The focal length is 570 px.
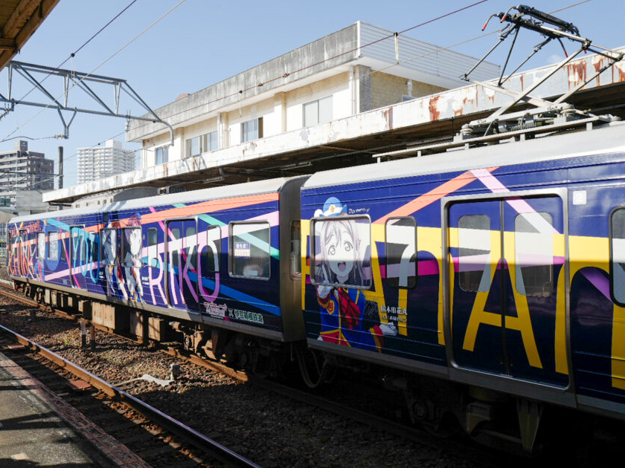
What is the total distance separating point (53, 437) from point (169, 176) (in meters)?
12.1

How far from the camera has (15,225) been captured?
2109 centimetres

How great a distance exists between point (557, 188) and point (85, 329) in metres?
11.4

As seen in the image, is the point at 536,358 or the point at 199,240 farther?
the point at 199,240

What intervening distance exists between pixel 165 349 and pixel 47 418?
487cm

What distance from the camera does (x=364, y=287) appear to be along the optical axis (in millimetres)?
7138

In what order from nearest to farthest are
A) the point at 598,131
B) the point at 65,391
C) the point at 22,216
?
1. the point at 598,131
2. the point at 65,391
3. the point at 22,216

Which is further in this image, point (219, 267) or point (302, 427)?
point (219, 267)

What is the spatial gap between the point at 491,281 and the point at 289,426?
11.8ft

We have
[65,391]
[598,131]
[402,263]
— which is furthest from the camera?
[65,391]

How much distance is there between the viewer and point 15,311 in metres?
18.3

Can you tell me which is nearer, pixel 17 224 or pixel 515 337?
pixel 515 337

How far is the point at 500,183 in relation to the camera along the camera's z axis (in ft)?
18.8

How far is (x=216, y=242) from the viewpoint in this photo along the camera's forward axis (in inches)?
387

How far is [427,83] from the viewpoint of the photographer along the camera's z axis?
23969 mm

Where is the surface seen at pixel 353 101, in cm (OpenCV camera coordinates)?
(151, -490, 2094)

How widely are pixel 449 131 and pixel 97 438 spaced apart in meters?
8.20

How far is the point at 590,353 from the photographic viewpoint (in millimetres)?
5042

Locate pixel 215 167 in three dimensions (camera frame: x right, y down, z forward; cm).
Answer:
(-273, -187, 1579)

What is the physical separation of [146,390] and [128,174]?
14092 millimetres

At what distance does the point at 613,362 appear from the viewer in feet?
16.0

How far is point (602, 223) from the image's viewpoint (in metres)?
4.96

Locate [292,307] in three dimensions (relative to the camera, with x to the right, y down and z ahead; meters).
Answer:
(-0.32, 1.13, 8.64)
